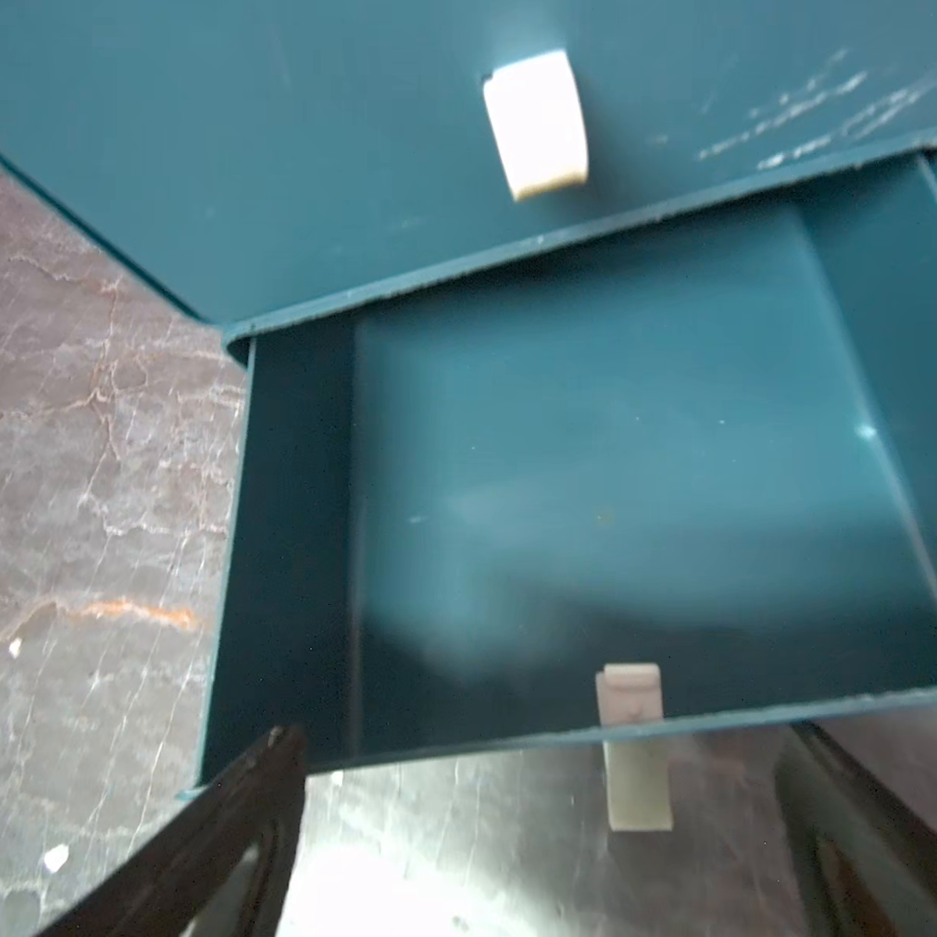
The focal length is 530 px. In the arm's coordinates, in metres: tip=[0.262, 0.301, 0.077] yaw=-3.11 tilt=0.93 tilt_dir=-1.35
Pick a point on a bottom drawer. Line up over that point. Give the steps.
Bottom drawer: pixel (700, 443)
Spot straight below the gripper: (589, 749)
Offset right in the image ≈ 0.041 m
Offset up in the image ≈ 0.084 m
Image right, in the arm's axes = (cos(yaw), sin(yaw)) = (cos(-3.11), sin(-3.11)) = (-1.000, -0.032)
Image up, in the arm's axes = (-sin(yaw), cos(yaw)) = (0.032, -1.000)
Move = offset right × image right + offset up × image up = 0.041 × (-1.000, -0.032) + 0.084 × (0.032, -1.000) = (-0.038, -0.085) m
Target = tip + move = (0.262, 0.301) + (-0.038, -0.085) = (0.224, 0.216) m
Length of the move = √((-0.038)² + (-0.085)²) = 0.093 m
Lined up already (within 0.02 m)? 0.093 ≥ 0.02, so no
